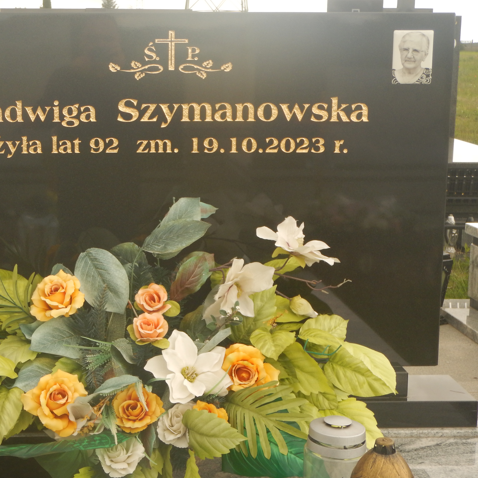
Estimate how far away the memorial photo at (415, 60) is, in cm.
225.8
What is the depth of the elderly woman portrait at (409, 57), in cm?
225.8
